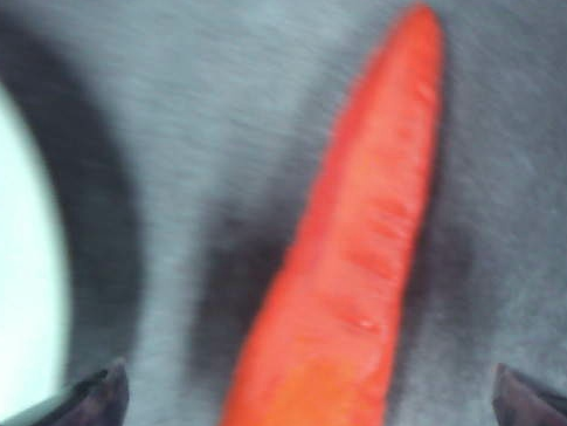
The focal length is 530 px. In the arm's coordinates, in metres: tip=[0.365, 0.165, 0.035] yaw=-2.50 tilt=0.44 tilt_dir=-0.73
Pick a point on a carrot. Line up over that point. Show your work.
Carrot: at (333, 327)
Spot straight below the gripper: (312, 378)
Gap right in the image: about 0.006 m
Gap up in the image: about 0.013 m
Image right, in the arm's axes = (cos(yaw), sin(yaw)) = (cos(-2.50), sin(-2.50)) = (-0.801, -0.598)
Image up, in the arm's axes = (-sin(yaw), cos(yaw)) = (0.598, -0.801)
Move = gap right * image right + gap up * image up = 0.006 * (-0.801, -0.598) + 0.013 * (0.598, -0.801) = (0.003, -0.014) m
Goal = tip + move = (0.365, 0.165) + (0.003, -0.014) = (0.368, 0.151) m
Length of the move = sqrt(0.003^2 + (-0.014)^2) = 0.014 m
Lined up already (within 0.02 m)? 0.014 < 0.02, so yes
